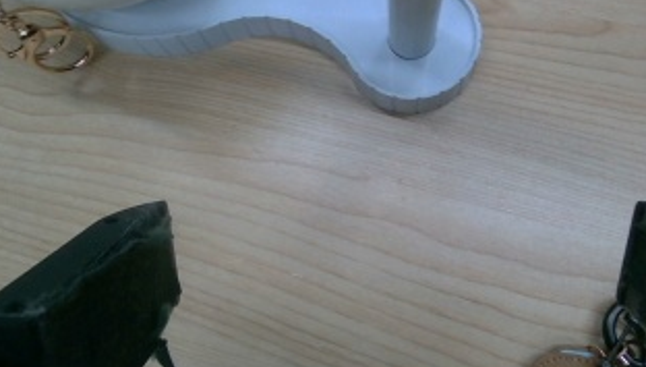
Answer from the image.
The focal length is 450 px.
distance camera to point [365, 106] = 20 centimetres
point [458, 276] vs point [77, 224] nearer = Point [458, 276]
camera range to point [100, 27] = 21 centimetres
